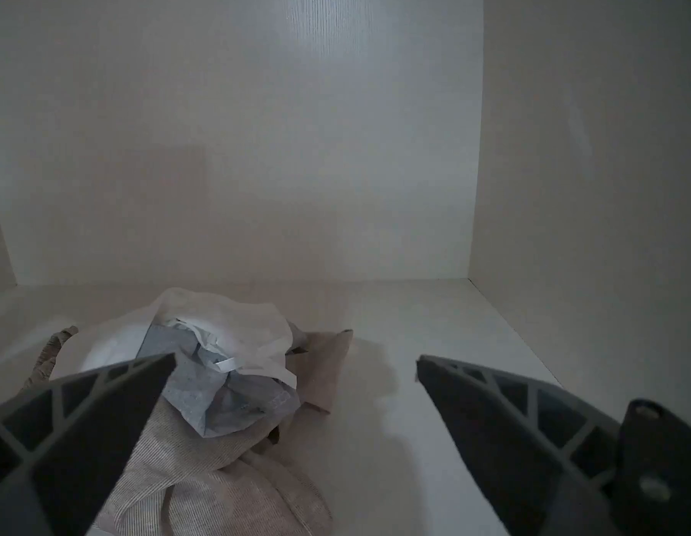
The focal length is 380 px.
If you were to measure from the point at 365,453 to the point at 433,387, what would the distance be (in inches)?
10.49

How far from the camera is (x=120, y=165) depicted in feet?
2.035

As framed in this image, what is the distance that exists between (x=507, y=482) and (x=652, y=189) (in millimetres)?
329

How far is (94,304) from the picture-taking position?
61.2 cm

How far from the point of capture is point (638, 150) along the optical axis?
0.986 ft

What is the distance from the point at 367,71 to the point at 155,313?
0.504 meters

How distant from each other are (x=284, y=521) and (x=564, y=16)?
545 millimetres

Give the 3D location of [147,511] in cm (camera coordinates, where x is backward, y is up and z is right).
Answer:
(-19.9, -14.9, -11.7)

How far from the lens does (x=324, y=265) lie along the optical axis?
27.80 inches

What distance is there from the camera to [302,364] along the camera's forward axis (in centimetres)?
38.0

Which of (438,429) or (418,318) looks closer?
(438,429)

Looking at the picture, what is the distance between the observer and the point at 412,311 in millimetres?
602

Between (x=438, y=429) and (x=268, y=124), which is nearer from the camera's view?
(x=438, y=429)

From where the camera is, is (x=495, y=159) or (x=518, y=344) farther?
(x=495, y=159)

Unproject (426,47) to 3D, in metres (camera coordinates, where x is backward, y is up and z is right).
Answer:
(-0.581, 0.355, 0.136)

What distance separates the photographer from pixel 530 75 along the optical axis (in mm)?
465

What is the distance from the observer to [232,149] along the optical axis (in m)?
0.622

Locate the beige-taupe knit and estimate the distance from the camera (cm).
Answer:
[219,502], 21.9 cm
